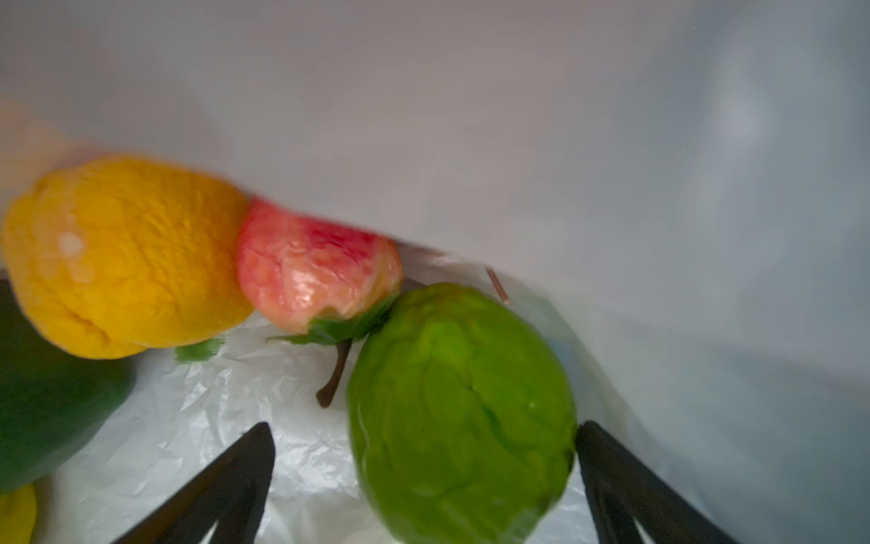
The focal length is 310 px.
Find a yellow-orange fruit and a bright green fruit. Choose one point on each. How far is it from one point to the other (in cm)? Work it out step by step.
Yellow-orange fruit: pixel (122, 255), depth ≈ 8.3 cm
Bright green fruit: pixel (461, 410), depth ≈ 8.3 cm
Offset across the image ≈ 10.1 cm
Depth offset = 8.3 - 8.3 = 0.0 cm
Distance = √(offset across the image² + depth offset²) = √(10.1² + 0.0²) = 10.1 cm
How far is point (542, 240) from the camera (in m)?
0.15
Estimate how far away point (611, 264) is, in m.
0.15
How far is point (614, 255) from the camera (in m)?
0.15
